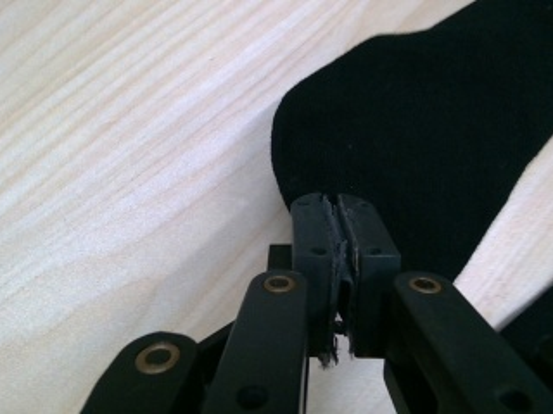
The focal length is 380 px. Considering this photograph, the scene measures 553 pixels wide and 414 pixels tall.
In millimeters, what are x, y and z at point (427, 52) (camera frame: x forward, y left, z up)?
(155, -64, 66)

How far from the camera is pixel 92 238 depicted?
13.6 centimetres

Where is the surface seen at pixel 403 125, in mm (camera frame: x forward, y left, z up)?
(145, -50, 32)

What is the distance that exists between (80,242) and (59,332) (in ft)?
0.10

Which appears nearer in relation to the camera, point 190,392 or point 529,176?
point 190,392

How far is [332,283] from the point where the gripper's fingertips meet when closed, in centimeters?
3.3

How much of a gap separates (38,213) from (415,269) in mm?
134

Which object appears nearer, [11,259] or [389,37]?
[11,259]

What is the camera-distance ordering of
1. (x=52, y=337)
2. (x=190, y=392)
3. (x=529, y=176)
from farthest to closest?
(x=529, y=176) → (x=52, y=337) → (x=190, y=392)

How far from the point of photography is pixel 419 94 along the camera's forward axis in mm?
149

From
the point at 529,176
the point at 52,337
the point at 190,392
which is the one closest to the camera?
the point at 190,392

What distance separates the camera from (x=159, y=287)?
0.13m

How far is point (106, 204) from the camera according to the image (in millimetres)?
139

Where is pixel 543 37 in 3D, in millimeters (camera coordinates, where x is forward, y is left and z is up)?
(159, -119, 76)

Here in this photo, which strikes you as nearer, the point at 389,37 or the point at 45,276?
the point at 45,276

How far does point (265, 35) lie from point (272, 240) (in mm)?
88

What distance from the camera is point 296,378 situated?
5.2 cm

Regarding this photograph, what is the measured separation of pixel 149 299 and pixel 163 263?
0.043ft

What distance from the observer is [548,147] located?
15.3 cm

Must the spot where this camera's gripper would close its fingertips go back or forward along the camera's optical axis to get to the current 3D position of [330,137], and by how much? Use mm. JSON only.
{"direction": "forward", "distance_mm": 27}

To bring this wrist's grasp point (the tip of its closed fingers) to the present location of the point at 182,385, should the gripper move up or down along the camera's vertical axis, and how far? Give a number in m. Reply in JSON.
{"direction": "down", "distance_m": 0.018}

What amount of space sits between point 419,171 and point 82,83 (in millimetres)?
135

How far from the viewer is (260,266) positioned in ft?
0.45

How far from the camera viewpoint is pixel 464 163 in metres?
0.14

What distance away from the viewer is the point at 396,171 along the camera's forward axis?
0.455 ft

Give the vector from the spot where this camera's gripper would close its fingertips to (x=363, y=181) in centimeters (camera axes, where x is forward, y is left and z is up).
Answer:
(2.3, -1.6, 1.7)

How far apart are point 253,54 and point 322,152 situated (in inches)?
2.16
